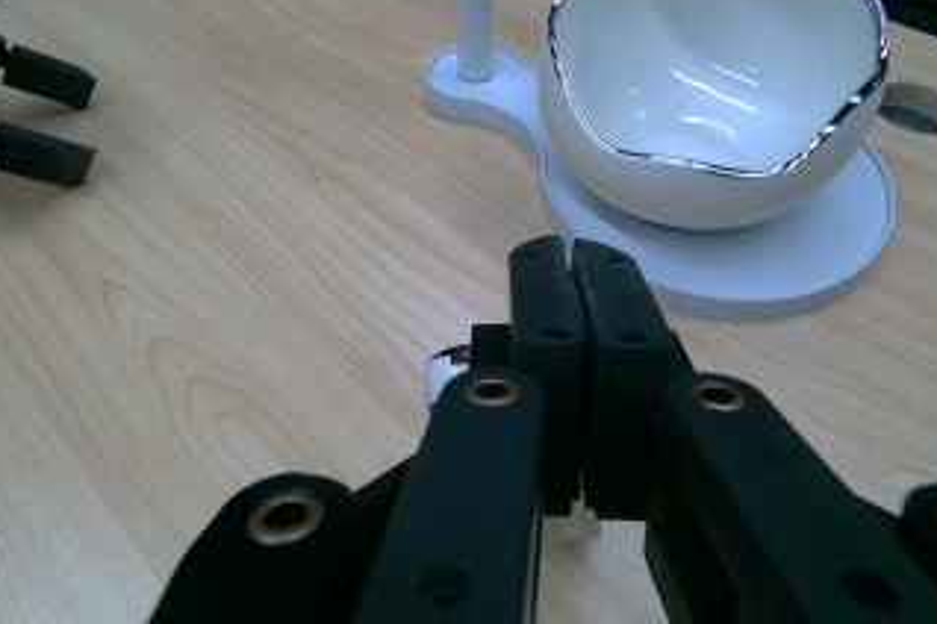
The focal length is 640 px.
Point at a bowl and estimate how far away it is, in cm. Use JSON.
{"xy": [711, 66], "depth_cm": 30.7}
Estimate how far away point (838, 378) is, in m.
0.254
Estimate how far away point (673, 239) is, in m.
0.283
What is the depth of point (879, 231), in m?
0.287
